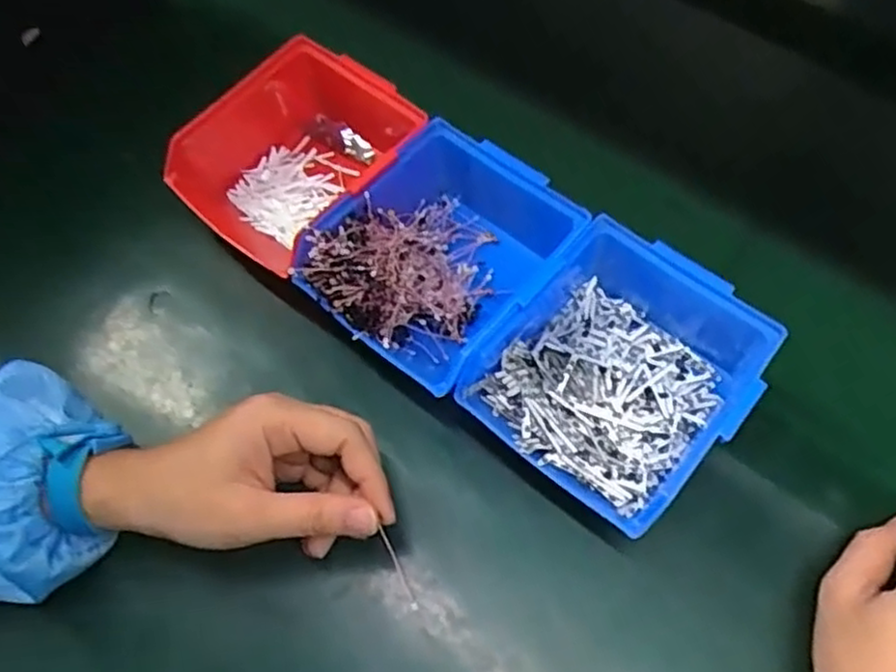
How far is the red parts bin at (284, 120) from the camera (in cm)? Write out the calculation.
Opposite edges: (360, 63), (210, 228)
Actual span ≈ 15.3 cm
Apparent span = √((360 - 210)² + (228 - 63)²) = 223 px
Focal length ≈ 730 px
Depth = focal length × actual span / apparent span = 730 × 15.3 / 223 = 50.1 cm
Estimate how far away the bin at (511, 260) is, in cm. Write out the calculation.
Opposite edges: (514, 158), (355, 339)
Actual span ≈ 15.0 cm
Apparent span = √((514 - 355)² + (339 - 158)²) = 241 px
Depth = focal length × actual span / apparent span = 730 × 15.0 / 241 = 45.4 cm
